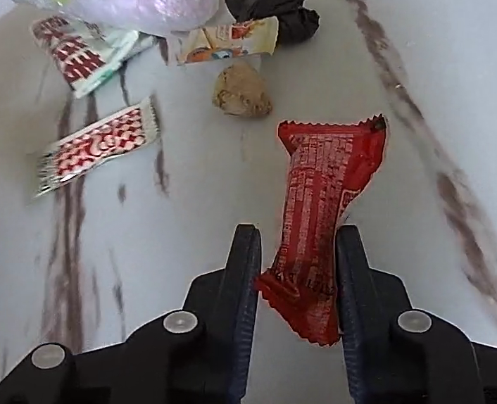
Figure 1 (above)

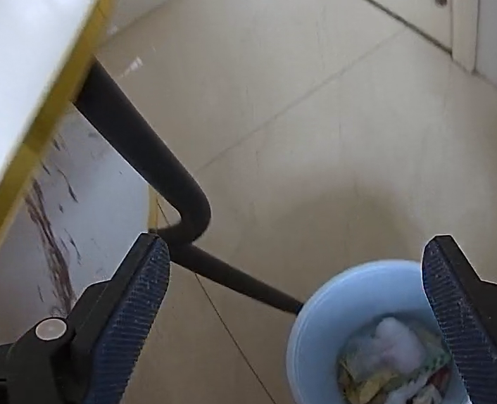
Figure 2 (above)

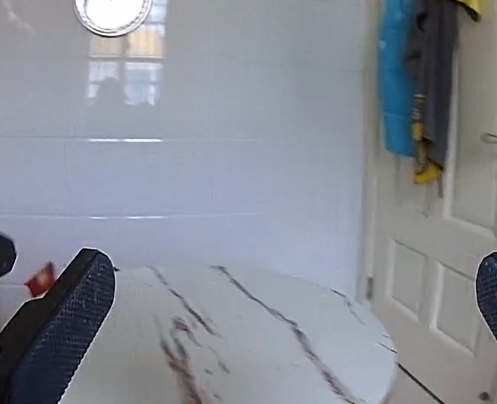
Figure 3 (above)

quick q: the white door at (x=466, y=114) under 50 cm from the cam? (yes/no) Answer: No.
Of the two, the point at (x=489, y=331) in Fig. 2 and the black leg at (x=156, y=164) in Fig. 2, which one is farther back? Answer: black leg at (x=156, y=164) in Fig. 2
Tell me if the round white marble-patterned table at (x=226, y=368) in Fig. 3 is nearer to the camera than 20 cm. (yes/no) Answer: No.
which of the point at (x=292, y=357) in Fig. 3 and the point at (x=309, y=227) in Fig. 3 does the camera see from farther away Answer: point at (x=309, y=227) in Fig. 3
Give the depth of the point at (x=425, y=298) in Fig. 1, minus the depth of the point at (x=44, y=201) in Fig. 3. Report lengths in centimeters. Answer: -133.5
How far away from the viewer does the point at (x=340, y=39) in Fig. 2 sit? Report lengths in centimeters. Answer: 104.2
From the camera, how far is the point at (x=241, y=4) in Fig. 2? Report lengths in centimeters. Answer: 124.0
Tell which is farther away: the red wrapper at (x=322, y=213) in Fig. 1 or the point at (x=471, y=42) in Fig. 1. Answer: point at (x=471, y=42) in Fig. 1
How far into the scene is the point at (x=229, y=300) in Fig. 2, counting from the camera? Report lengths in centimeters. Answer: 80.7
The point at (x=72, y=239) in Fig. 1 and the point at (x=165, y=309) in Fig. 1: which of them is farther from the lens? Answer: point at (x=72, y=239) in Fig. 1
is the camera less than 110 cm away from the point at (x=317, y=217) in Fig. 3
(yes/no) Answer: No.
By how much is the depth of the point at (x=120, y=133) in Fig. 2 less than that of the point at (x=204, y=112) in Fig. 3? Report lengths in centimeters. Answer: 130.3
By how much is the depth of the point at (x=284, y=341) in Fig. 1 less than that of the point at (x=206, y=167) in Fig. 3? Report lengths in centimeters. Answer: 146.0
